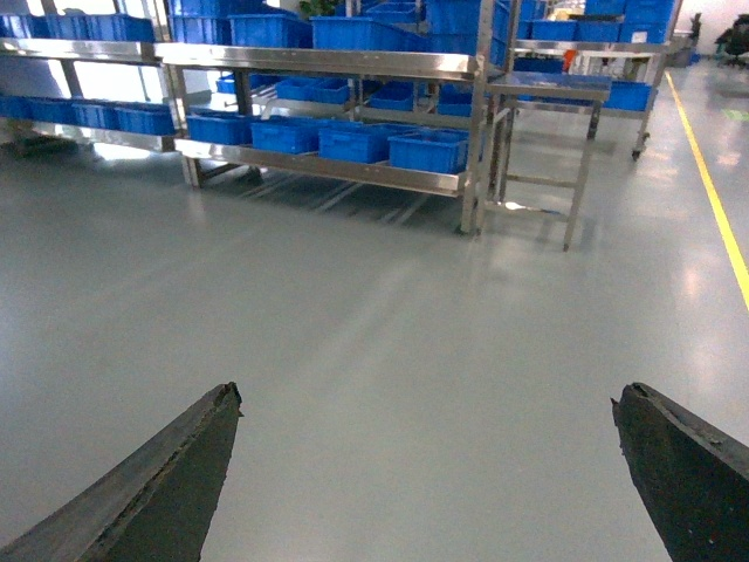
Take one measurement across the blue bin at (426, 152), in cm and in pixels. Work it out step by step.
True size ~ 39.9 cm
Endpoints: (390, 152), (467, 152)
Size in the image = 467 - 390 = 77 px
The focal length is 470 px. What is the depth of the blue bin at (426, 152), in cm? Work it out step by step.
Depth = focal length * true size / size in the image = 470 * 39.9 / 77 = 243.5 cm
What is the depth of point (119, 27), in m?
2.732
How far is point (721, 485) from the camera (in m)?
0.073
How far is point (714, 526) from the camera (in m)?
0.075
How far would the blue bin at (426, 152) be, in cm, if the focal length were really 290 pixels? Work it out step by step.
Depth = focal length * true size / size in the image = 290 * 39.9 / 77 = 150.3 cm
